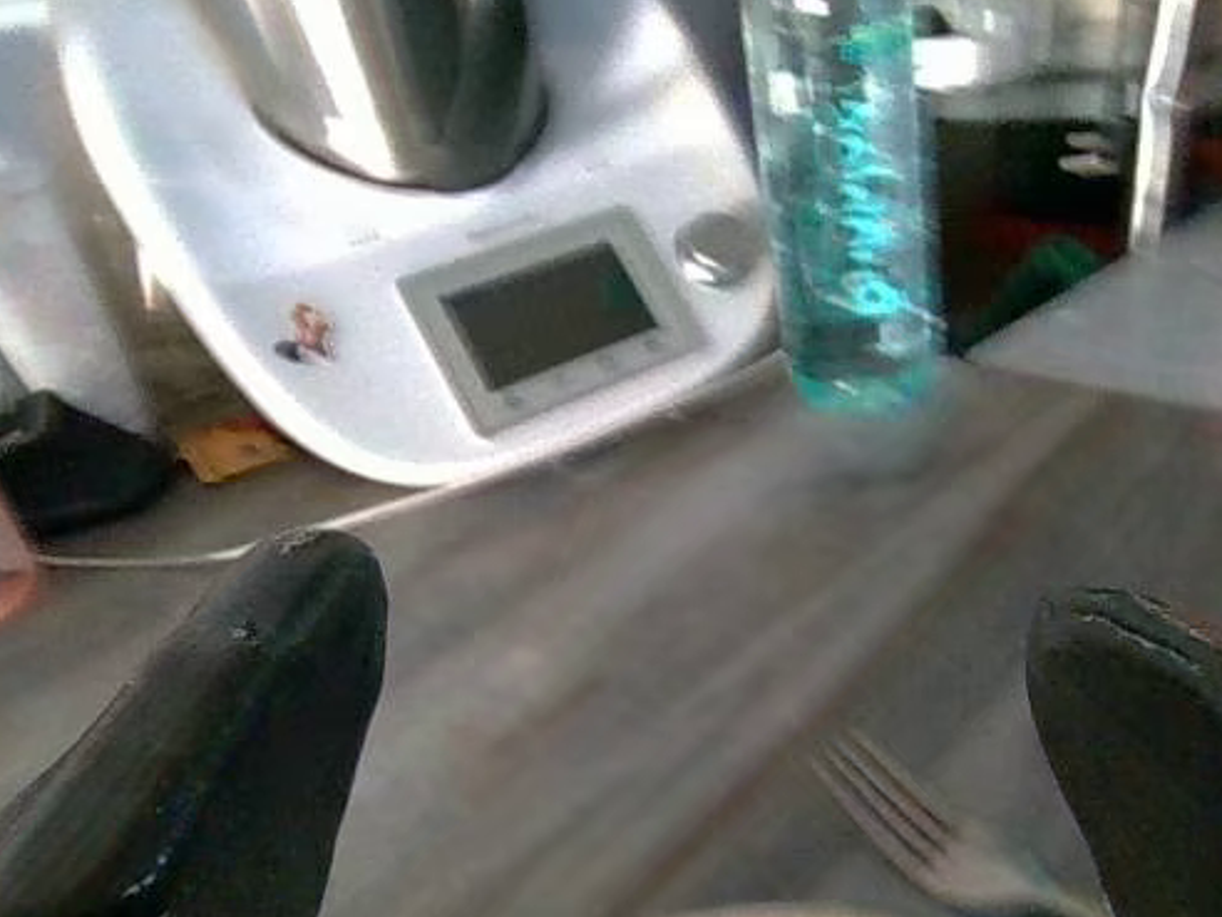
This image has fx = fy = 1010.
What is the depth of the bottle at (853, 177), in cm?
41.2
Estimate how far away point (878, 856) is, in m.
0.24
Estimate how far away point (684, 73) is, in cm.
52.1
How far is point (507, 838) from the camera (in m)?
0.27
